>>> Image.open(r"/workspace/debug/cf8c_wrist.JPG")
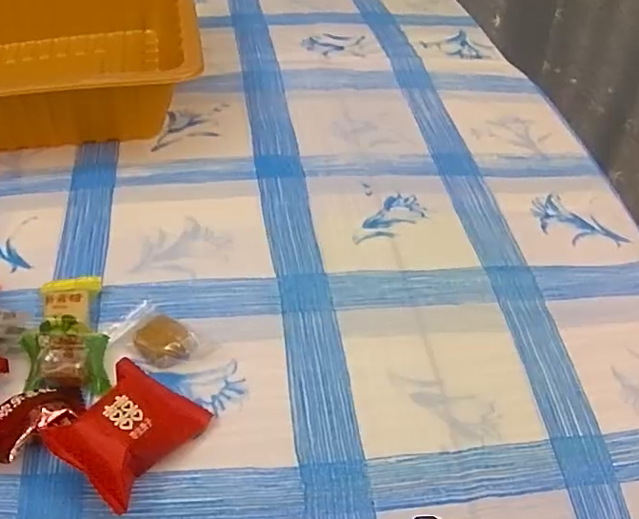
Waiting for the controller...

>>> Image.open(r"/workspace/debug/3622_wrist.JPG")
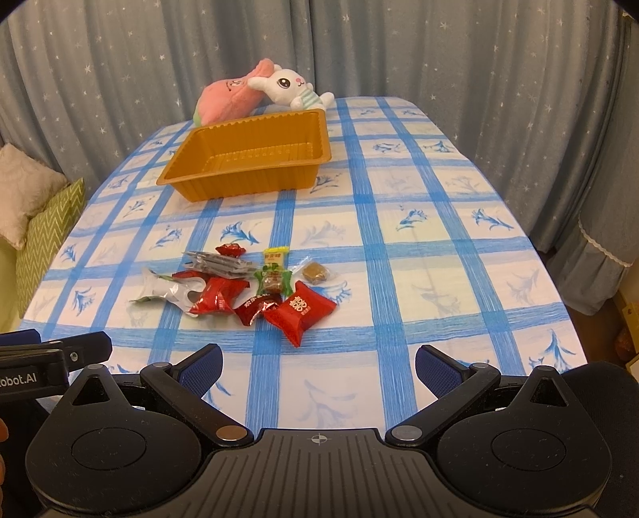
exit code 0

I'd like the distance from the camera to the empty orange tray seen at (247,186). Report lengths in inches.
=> About 17.0 inches
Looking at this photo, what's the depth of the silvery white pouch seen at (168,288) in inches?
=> About 12.0 inches
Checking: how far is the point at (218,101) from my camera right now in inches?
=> About 22.6 inches
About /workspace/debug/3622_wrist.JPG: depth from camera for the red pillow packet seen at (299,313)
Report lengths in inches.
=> About 10.6 inches
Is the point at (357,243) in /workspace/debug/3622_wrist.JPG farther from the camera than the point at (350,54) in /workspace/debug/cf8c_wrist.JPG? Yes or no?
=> No
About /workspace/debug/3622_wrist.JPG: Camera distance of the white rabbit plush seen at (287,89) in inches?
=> About 21.9 inches
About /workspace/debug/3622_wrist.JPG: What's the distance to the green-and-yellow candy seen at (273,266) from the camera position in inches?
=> About 13.0 inches
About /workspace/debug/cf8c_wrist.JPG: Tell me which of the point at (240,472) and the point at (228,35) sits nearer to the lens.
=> The point at (240,472)
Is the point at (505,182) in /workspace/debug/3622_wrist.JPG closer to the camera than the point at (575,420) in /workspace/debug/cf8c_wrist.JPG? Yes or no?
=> No
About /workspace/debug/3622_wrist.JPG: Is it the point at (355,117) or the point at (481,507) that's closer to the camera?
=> The point at (481,507)
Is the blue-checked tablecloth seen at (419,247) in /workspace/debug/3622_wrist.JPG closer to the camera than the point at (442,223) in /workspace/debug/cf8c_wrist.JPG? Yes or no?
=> Yes
